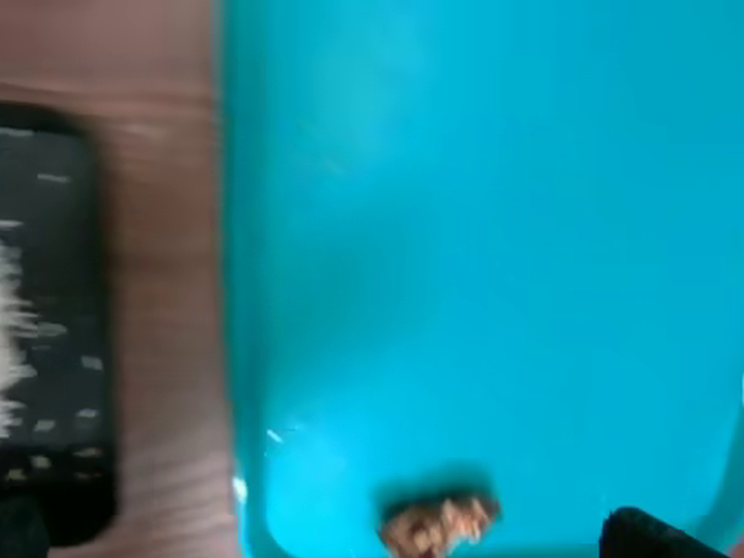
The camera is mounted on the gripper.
1. The brown food scrap at (424, 530) — how far ahead of the fingertips along the approach axis?
approximately 155 millimeters
2. What's the range from the camera to the teal tray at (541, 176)?
approximately 276 millimeters
3. how much sideways and how much vertical for the gripper to target the teal tray
103 millimeters to the right and 14 millimeters up
